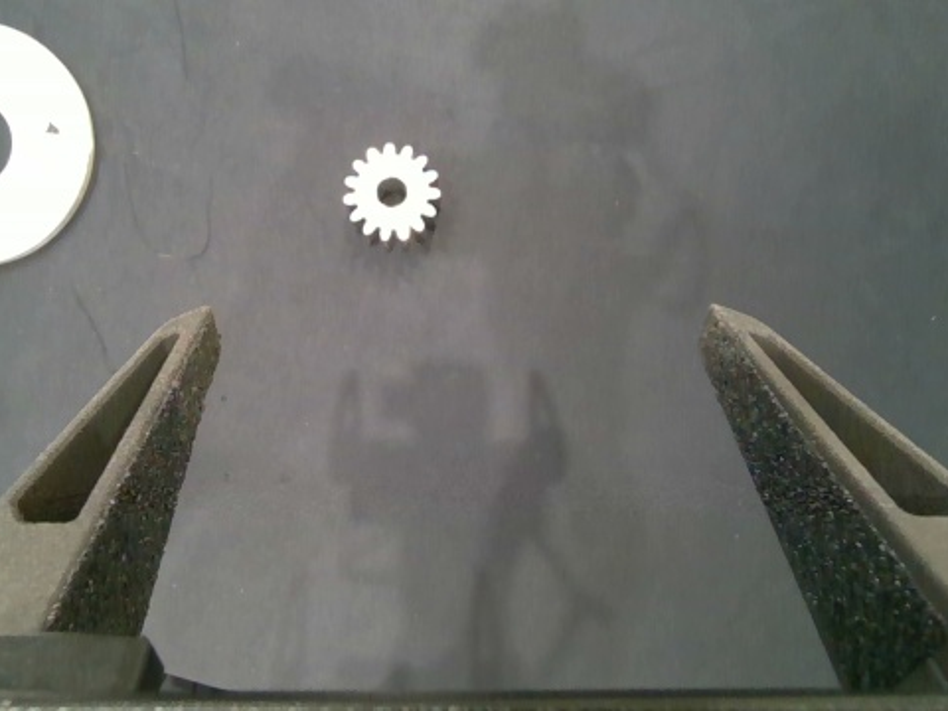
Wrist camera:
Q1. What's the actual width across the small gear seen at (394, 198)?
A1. About 4.5 cm.

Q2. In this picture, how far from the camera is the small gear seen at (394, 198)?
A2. About 35.1 cm.

